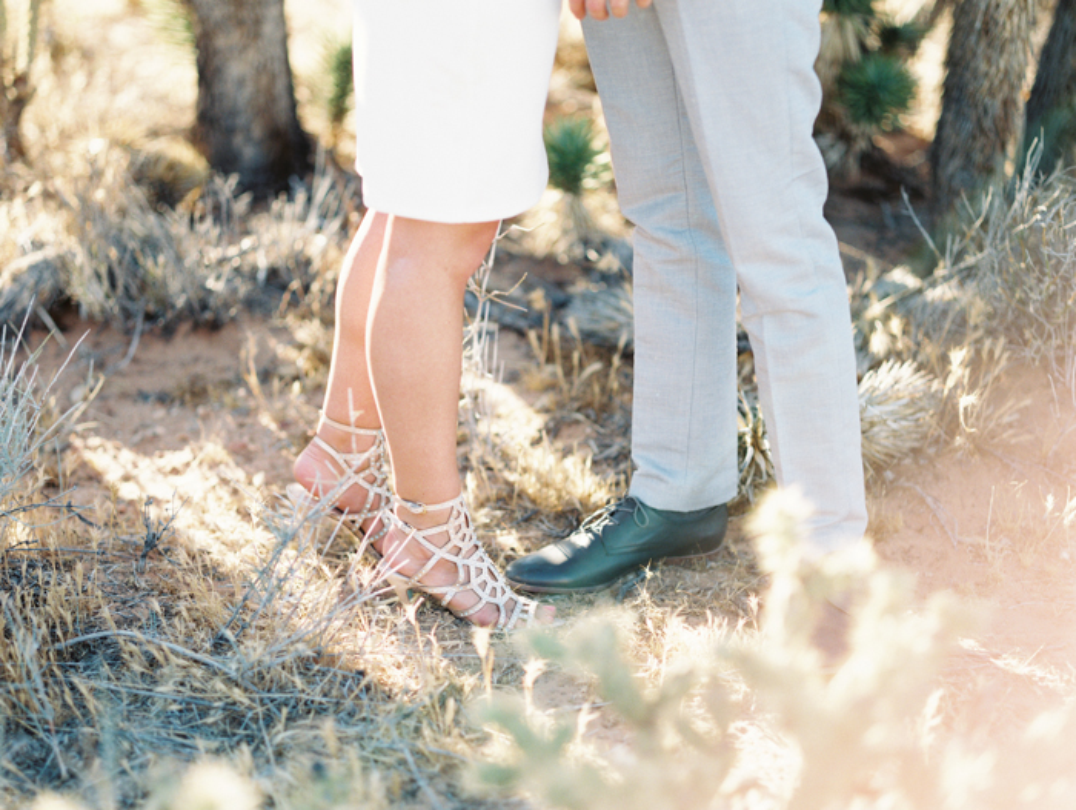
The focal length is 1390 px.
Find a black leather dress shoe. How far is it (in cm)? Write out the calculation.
Pixel: (618, 546)
Opposite edges: (508, 577), (727, 515)
Apparent size = sqrt((727 - 508)^2 + (577 - 515)^2) = 228 px
Actual size: about 27.0 cm
Distance = focal length * actual size / apparent size = 1390 * 27.0 / 228 = 164.6 cm
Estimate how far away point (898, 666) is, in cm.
108.8
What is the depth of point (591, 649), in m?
1.10
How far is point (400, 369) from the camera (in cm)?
141.0
